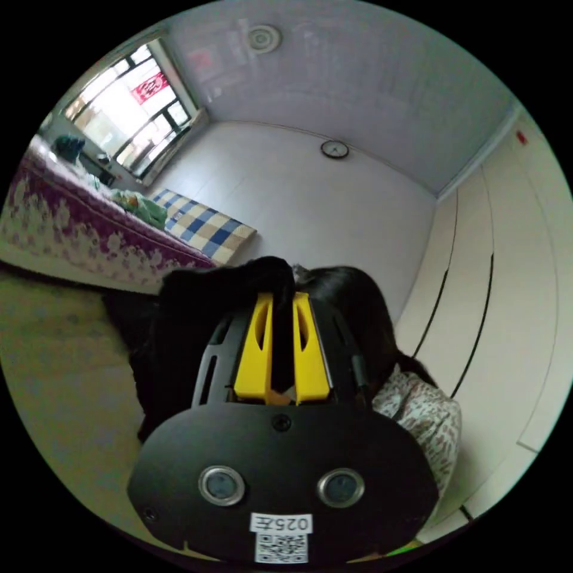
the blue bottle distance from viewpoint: no blue bottle in this image
the wall clock z distance from camera: 1.7 meters
the spot at pixel (222, 150) to the spot at pixel (186, 193) straight line: 0.9 meters
